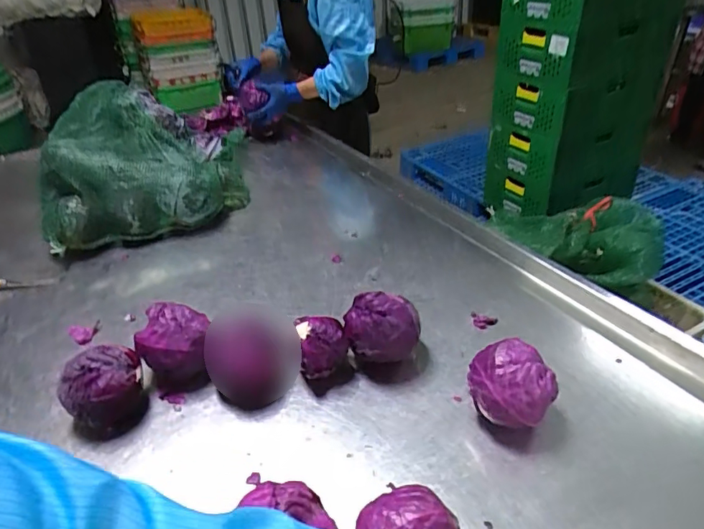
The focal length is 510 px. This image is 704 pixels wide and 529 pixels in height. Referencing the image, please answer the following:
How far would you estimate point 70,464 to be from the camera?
0.945 feet

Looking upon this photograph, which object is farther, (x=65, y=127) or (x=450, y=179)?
(x=450, y=179)

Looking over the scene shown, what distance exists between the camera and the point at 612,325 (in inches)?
33.47

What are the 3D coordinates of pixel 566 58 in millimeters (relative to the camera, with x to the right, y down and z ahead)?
(740, -710, 1756)

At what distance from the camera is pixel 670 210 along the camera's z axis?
2154 mm

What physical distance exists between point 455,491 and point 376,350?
21.6cm

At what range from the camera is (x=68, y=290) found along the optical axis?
1.028 metres

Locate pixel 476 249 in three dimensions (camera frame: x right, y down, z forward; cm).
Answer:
(25.1, -3.0, 102.3)

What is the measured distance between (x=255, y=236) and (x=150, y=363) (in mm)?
438

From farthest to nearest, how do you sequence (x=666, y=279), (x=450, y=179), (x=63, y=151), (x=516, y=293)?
1. (x=450, y=179)
2. (x=666, y=279)
3. (x=63, y=151)
4. (x=516, y=293)

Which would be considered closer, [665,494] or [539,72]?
[665,494]

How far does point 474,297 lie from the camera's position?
36.17 inches

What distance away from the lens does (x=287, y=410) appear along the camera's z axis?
743 mm

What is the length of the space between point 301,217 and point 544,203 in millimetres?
1300

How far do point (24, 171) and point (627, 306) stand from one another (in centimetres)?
153.4

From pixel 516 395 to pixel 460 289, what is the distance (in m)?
0.318

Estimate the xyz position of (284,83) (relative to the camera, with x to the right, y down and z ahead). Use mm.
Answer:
(-192, -519, 1456)

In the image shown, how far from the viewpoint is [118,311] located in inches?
37.43

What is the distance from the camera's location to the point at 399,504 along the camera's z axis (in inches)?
20.45

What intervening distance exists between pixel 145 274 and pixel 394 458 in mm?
731

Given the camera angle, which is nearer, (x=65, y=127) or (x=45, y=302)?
(x=45, y=302)

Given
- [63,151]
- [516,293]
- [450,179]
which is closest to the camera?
[516,293]

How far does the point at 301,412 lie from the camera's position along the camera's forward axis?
2.422 ft
